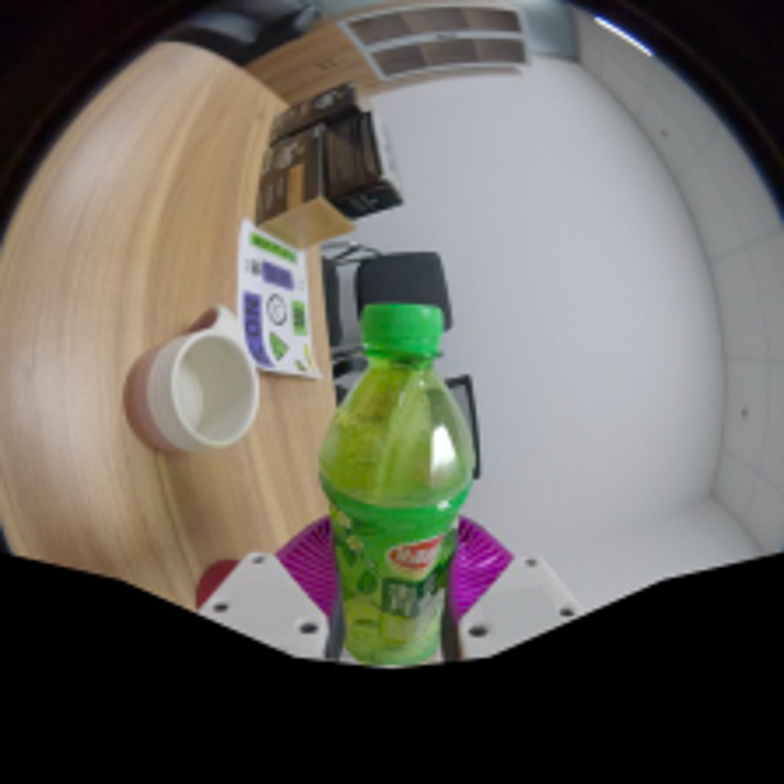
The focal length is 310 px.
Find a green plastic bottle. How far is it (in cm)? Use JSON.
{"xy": [397, 491], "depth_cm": 8.6}
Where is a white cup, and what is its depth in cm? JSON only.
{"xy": [197, 383], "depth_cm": 20.7}
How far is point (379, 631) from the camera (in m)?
0.105
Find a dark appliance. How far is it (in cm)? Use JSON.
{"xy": [344, 148], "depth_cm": 26.5}
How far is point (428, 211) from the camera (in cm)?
138.4
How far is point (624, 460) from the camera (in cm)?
122.6
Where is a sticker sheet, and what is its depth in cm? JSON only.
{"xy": [281, 299], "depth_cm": 34.8}
